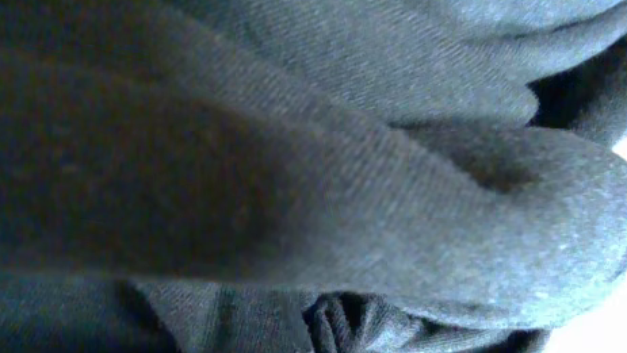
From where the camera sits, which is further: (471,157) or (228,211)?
(471,157)

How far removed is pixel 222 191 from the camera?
0.066 metres

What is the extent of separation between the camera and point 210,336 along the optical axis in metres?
0.081

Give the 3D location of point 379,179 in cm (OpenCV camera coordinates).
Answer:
(1.1, 0.1, 7.5)

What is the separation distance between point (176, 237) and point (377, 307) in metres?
0.049

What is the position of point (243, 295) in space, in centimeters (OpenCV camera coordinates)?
(-1.3, 2.2, 8.2)

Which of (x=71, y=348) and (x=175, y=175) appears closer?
(x=175, y=175)

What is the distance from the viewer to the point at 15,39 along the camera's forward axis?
6.6 cm

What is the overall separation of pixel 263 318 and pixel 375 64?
0.176 feet

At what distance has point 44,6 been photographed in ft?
0.219

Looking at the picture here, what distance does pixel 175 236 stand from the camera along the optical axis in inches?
2.52

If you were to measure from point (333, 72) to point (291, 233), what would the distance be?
0.109 ft

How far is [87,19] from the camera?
0.068 metres

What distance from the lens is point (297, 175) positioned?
0.229 ft

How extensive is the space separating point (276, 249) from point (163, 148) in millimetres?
23

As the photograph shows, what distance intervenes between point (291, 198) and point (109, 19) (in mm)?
39

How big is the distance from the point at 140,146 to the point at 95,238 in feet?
0.047

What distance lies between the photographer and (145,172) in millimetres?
63

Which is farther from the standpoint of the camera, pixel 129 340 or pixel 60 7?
pixel 129 340

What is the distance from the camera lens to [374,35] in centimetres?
8.7

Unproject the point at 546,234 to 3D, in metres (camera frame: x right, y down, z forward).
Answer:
(0.048, 0.012, 0.088)
